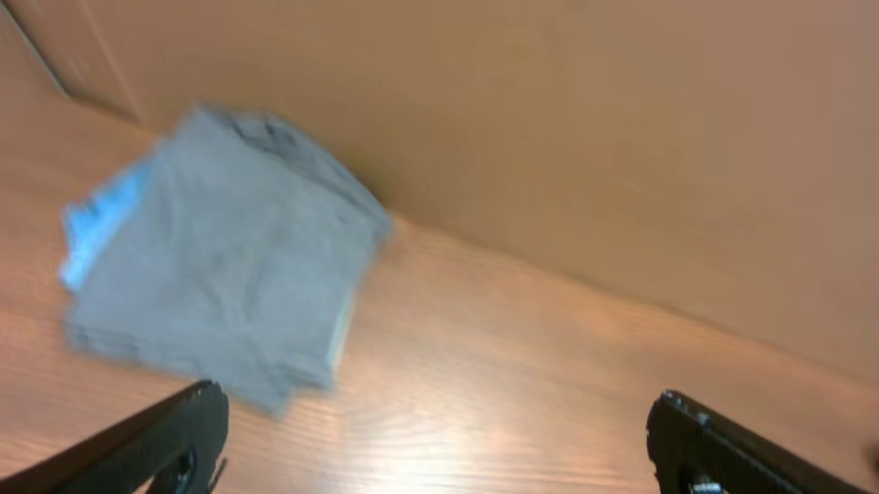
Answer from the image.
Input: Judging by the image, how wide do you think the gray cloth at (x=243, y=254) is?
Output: 24.8cm or so.
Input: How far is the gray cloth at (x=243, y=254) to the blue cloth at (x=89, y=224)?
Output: Close to 18.3cm.
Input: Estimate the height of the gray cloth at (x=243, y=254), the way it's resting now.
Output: It stands 10.5cm high.
